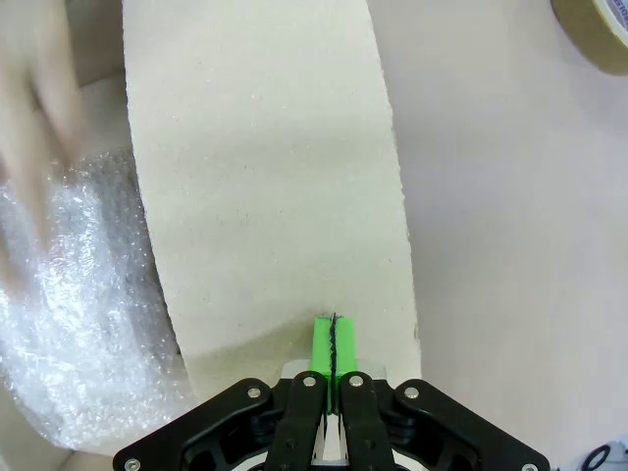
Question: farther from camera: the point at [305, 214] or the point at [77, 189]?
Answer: The point at [77, 189]

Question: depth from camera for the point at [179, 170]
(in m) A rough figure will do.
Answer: Roughly 0.13 metres

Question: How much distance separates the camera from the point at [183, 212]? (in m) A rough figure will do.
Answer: Roughly 0.14 metres

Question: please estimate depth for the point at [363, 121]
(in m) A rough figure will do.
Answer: Roughly 0.13 metres

